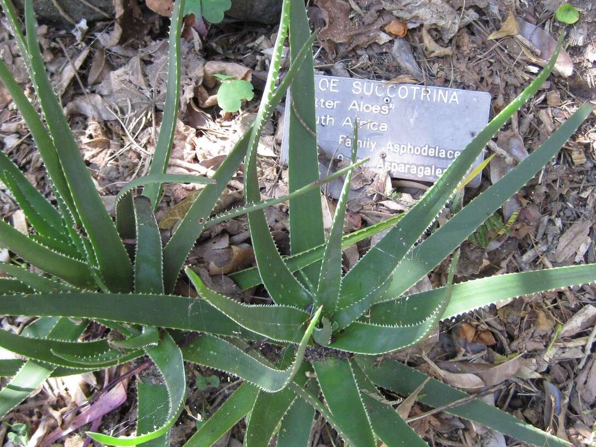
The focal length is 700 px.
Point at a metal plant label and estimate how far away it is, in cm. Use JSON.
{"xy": [395, 124], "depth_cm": 48.7}
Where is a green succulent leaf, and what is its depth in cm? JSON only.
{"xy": [353, 430], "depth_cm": 35.4}
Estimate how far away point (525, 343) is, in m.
0.476
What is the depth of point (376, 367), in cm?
41.1
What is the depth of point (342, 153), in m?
0.483
